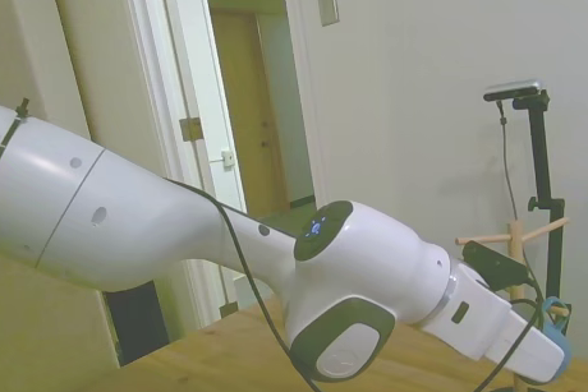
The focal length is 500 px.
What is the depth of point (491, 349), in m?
0.460
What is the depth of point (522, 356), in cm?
45.7
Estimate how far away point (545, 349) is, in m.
0.461
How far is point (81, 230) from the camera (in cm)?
35.9
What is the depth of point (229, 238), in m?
0.513
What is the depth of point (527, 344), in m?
0.456
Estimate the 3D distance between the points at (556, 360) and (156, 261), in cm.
36.7
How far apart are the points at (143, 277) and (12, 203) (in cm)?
10.6
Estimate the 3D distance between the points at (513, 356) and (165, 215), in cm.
32.6
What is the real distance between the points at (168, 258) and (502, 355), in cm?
30.7
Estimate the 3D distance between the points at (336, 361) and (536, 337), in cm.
18.3
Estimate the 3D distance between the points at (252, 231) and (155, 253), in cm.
14.9
